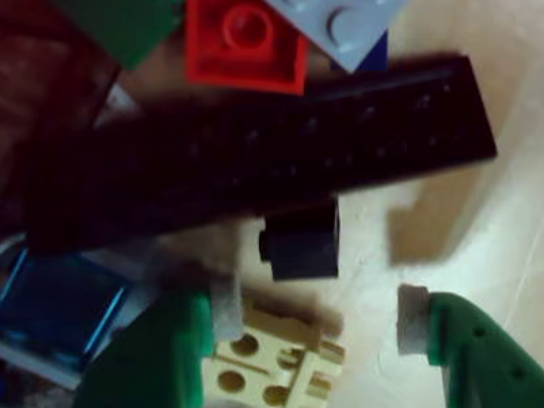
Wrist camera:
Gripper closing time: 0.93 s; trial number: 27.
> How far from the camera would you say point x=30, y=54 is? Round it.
around 9 centimetres
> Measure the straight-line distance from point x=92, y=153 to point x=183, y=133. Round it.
around 2 centimetres
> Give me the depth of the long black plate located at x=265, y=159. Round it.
around 9 centimetres
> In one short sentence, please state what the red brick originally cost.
The photo cannot show what the red brick originally cost.
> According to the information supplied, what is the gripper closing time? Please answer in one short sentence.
The gripper closing time is 0.93 s.
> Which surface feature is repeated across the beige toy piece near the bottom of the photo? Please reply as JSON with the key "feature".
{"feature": "round holes"}
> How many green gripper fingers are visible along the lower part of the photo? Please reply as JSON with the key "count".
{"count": 2}
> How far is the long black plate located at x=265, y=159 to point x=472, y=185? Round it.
around 5 centimetres
